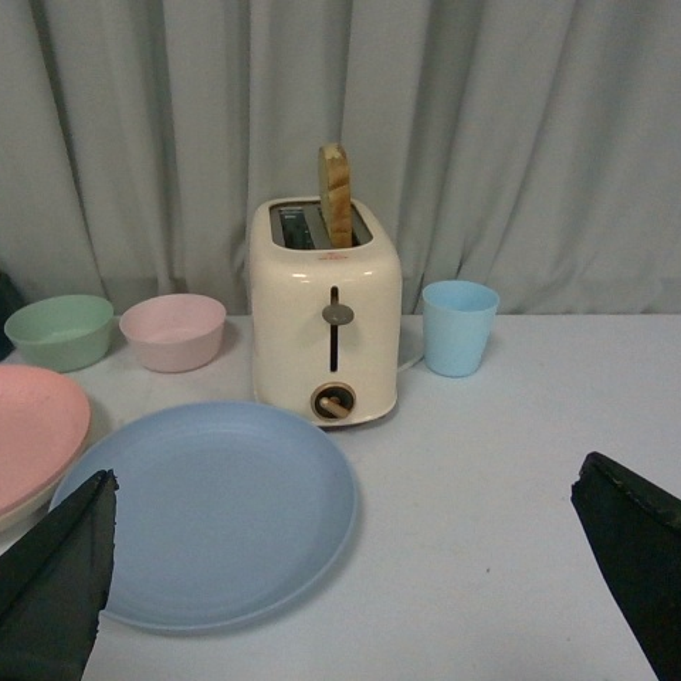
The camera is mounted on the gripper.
fingertip-to-toaster lateral offset	2.8 centimetres right
fingers to the blue plate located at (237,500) forward along the gripper's pointing direction	24.6 centimetres
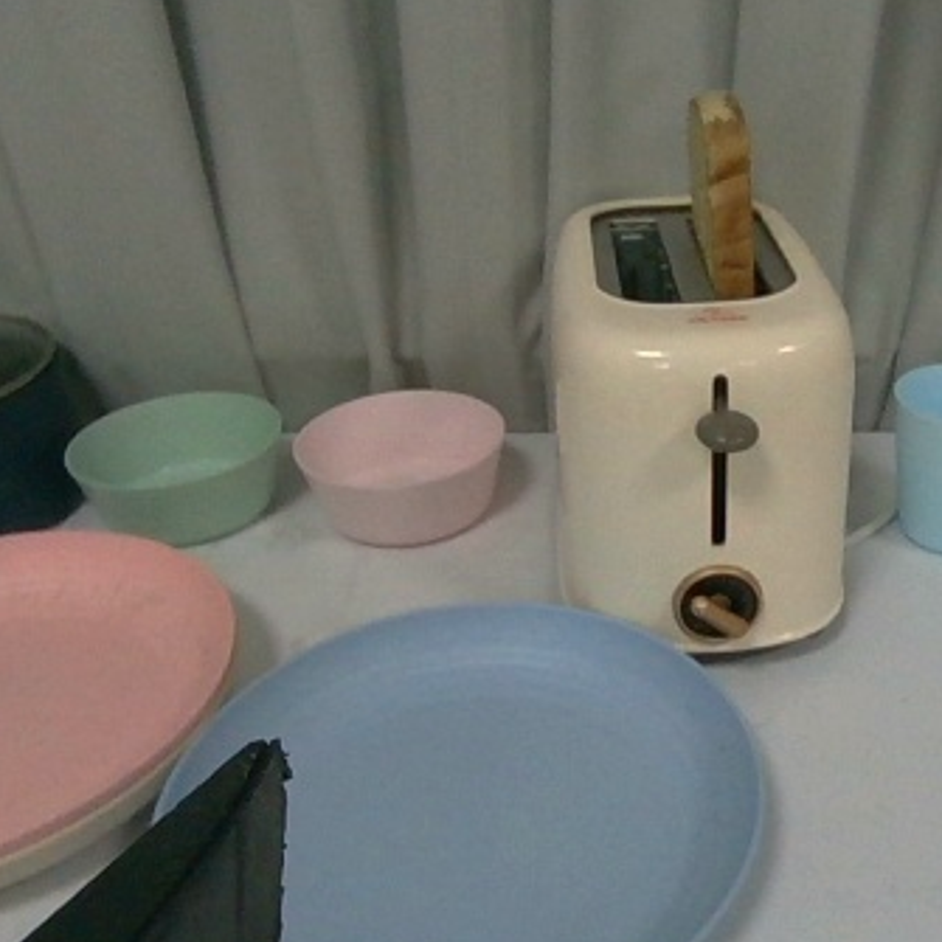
fingertip-to-toaster lateral offset	2.8 centimetres right
fingers to the blue plate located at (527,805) forward along the gripper's pointing direction	24.3 centimetres
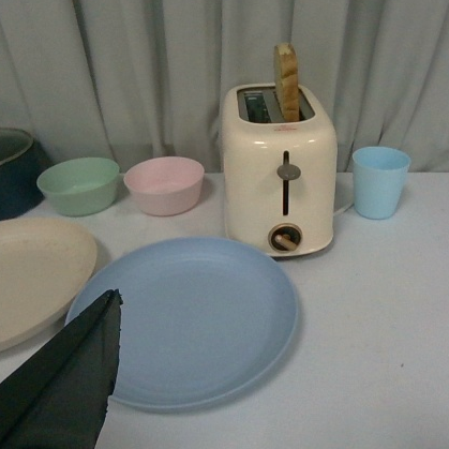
fingertip-to-toaster lateral offset	2.8 centimetres right
fingers to the toaster forward along the gripper's pointing direction	33.0 centimetres
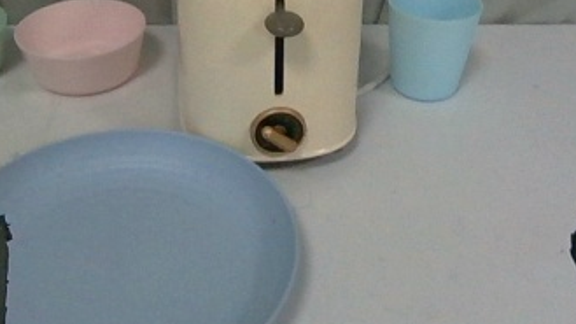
fingertip-to-toaster lateral offset	2.8 centimetres right
fingers to the toaster forward along the gripper's pointing direction	33.0 centimetres
